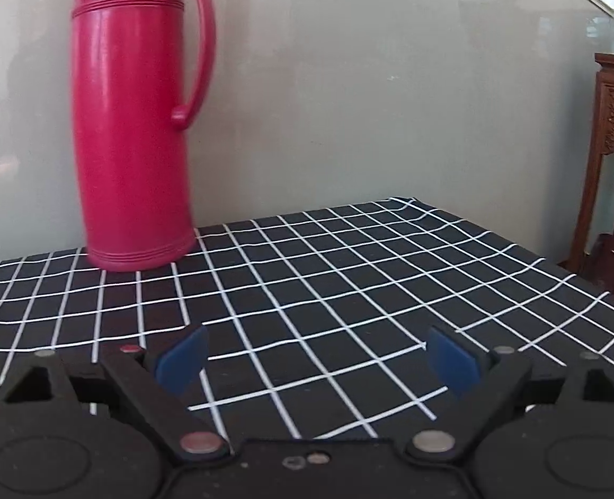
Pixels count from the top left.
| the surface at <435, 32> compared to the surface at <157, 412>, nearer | The surface at <157, 412>. |
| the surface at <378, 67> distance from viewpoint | 22 in. |
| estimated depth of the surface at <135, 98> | 13 in. |
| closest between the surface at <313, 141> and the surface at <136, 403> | The surface at <136, 403>. |
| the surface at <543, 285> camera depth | 14 in. |
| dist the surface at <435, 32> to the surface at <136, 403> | 28 in. |
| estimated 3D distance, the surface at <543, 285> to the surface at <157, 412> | 15 in. |
